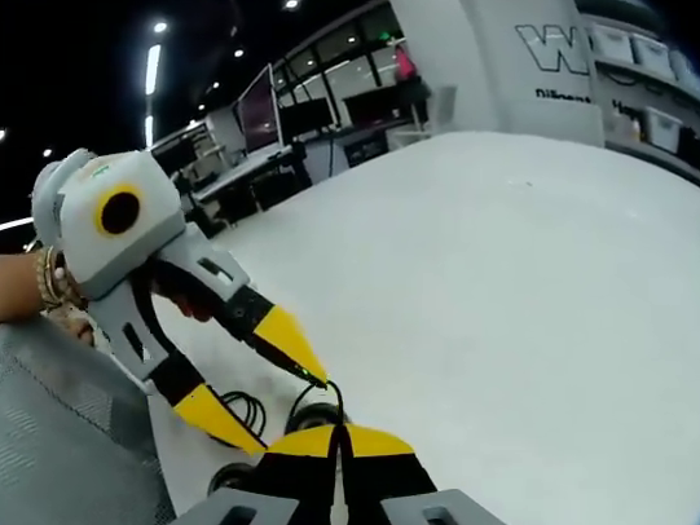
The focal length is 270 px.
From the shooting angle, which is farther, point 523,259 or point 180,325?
point 180,325

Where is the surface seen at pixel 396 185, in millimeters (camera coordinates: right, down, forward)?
(87, -145, 497)

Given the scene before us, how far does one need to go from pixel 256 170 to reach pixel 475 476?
0.687 m

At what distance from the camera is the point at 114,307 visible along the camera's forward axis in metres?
0.106

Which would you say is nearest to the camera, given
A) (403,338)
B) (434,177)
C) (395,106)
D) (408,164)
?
(403,338)

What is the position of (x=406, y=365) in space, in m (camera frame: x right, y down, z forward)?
(0.039, 0.070, 0.175)

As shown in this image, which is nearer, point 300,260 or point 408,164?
point 300,260

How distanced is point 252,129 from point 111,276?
2.553 feet

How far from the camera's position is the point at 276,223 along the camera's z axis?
0.499 m

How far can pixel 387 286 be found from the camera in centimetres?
25.3

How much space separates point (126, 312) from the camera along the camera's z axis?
0.109 metres

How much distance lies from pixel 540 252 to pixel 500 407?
177 mm

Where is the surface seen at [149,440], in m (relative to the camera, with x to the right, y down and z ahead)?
(-0.194, 0.167, 0.169)

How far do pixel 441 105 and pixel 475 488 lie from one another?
85.79 inches

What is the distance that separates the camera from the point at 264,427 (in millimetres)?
156

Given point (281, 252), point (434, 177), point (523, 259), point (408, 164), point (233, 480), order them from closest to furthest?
point (233, 480), point (523, 259), point (281, 252), point (434, 177), point (408, 164)

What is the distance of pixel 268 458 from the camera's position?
6.7 cm

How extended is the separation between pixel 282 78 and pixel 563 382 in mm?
4763

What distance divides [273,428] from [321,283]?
160mm

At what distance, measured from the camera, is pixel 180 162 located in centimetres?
284.1

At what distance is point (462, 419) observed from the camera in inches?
5.10

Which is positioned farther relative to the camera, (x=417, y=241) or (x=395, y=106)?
(x=395, y=106)

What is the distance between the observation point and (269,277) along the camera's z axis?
0.328m
